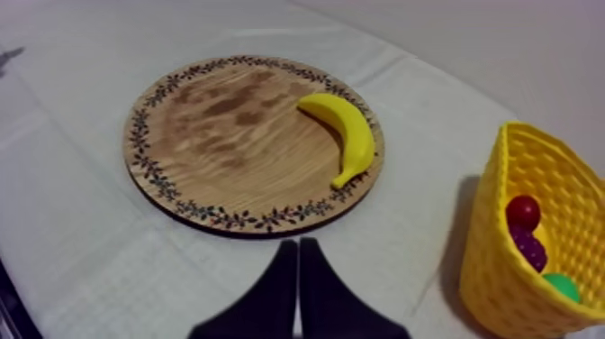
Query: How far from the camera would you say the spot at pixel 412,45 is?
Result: 61.6 cm.
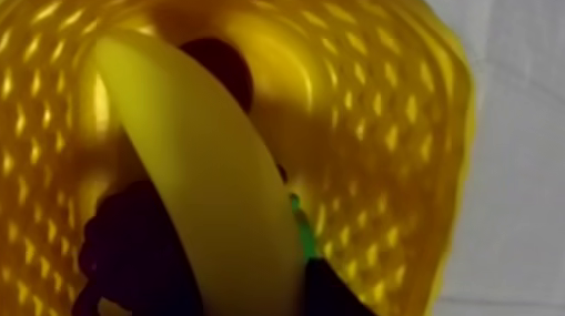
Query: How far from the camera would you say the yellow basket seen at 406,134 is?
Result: 18.5 cm.
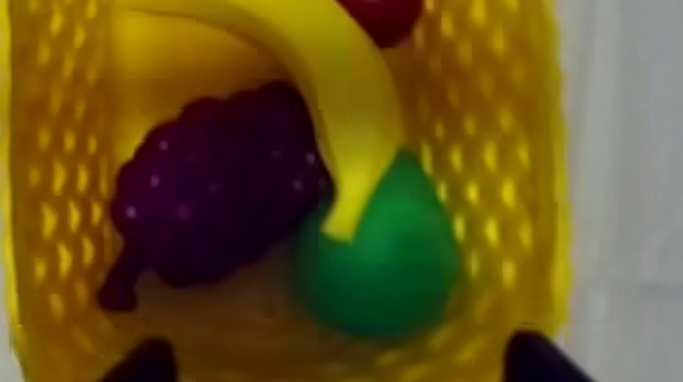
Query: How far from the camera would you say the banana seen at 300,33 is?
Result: 26.7 cm.
